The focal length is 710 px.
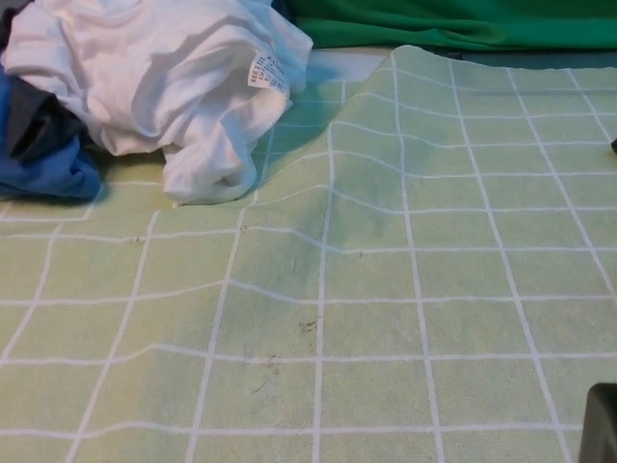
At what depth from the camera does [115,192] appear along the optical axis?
43.1 centimetres

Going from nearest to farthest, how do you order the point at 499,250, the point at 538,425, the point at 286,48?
1. the point at 538,425
2. the point at 499,250
3. the point at 286,48

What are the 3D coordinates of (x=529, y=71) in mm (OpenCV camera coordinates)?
(173, -126, 551)

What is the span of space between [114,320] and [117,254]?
4.5 cm

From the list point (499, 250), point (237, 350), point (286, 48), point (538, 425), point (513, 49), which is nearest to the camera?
point (538, 425)

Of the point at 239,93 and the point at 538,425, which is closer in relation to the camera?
the point at 538,425

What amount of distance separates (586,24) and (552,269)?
32.6cm

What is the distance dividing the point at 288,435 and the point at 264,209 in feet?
0.466

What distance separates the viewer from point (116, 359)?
0.312 metres

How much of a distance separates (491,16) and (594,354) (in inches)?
14.77

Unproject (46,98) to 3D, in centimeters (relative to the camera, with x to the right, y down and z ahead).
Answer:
(-14.6, -7.4, 41.7)

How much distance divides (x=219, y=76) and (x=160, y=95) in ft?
0.122

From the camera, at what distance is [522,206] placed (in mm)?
400

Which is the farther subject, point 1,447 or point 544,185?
point 544,185

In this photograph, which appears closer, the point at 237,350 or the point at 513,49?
the point at 237,350

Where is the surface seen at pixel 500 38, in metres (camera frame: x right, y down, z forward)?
(0.158, -0.158, 0.580)

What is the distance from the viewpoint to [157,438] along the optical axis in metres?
0.274

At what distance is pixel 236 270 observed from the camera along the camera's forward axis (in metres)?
0.342

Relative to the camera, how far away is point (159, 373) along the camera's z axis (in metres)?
0.299

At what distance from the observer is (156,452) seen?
10.62 inches

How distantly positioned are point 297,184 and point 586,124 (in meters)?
0.216

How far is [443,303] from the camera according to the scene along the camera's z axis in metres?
0.335

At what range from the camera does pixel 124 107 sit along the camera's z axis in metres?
0.425
